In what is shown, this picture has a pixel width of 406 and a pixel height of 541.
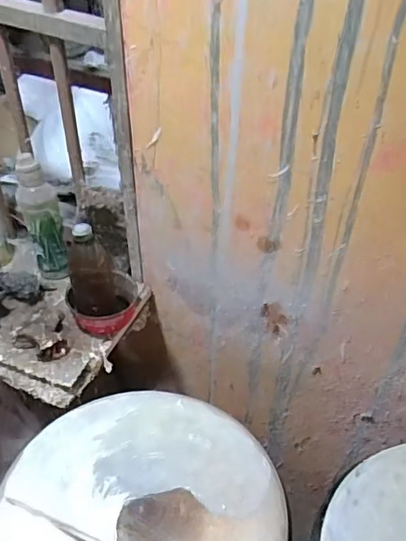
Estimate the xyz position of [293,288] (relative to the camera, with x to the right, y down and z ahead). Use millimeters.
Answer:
(156, 37, 888)

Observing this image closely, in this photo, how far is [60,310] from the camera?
984 millimetres

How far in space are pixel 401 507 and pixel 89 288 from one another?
605 millimetres

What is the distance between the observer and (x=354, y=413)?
0.993m

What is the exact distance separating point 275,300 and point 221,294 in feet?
0.368

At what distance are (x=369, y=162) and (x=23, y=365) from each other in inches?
25.56

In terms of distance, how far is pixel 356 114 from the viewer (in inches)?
26.73

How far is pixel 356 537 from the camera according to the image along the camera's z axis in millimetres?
639

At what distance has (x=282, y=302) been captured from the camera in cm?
92.2

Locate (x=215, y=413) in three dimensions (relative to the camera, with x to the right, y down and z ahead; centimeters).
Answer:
(2.0, 22.4, 76.7)

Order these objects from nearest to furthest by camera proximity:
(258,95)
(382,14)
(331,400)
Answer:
(382,14) < (258,95) < (331,400)

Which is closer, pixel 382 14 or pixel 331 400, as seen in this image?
pixel 382 14

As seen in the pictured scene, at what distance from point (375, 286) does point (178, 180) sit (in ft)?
1.175

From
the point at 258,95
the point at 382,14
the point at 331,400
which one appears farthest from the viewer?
the point at 331,400

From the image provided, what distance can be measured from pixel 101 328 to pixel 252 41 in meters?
0.514

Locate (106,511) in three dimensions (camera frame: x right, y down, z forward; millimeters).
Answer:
(-128, 321, 639)

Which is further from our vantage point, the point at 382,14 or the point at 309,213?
the point at 309,213

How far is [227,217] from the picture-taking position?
87.3 cm

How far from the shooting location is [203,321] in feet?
3.496

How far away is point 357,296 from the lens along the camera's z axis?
83.2 cm

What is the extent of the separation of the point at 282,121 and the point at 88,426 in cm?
50.5

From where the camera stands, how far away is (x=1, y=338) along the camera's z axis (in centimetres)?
94.5
